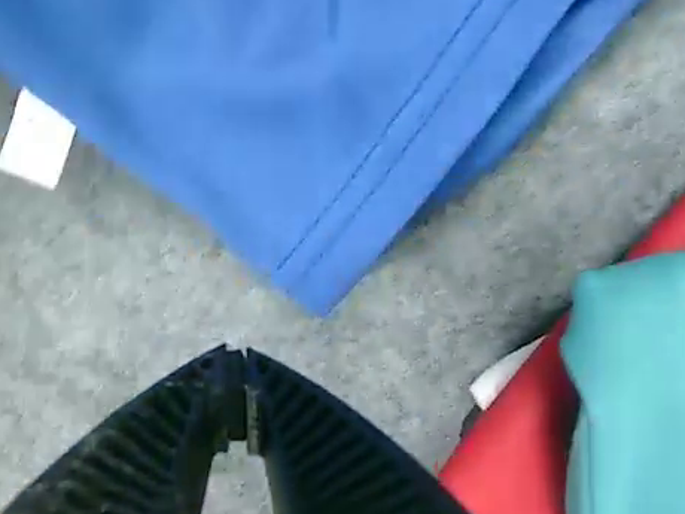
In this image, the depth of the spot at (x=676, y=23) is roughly 179 mm.
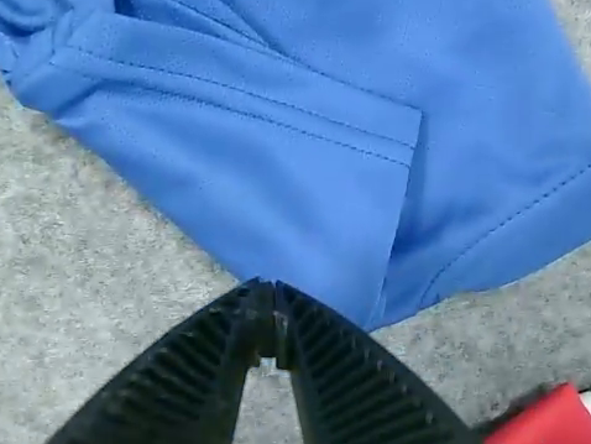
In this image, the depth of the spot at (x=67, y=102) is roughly 168 mm.
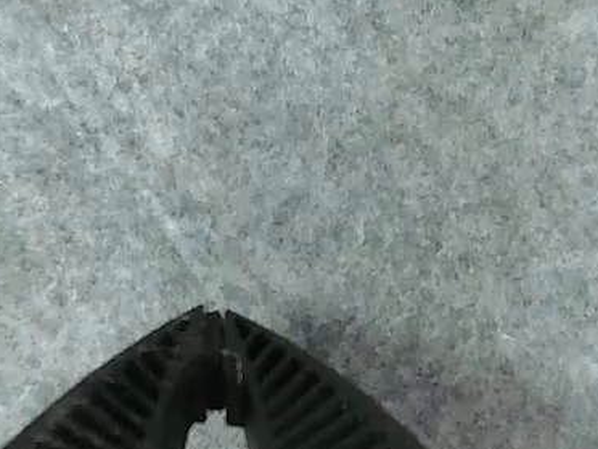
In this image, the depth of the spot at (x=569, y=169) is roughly 138 mm.
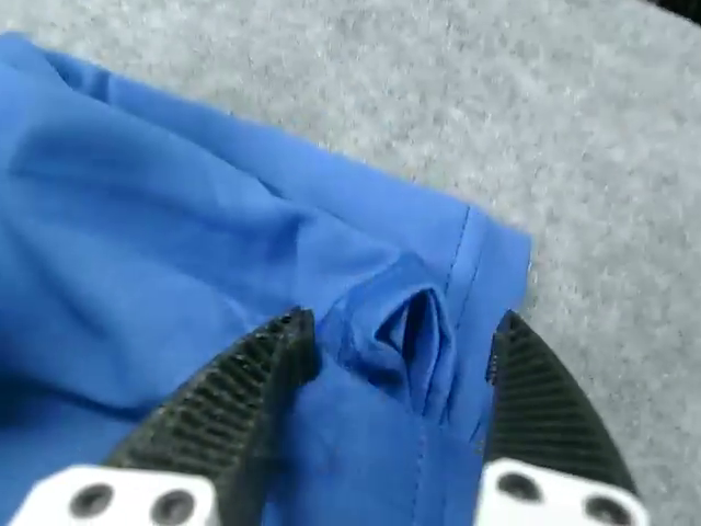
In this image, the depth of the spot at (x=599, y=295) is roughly 167 mm.
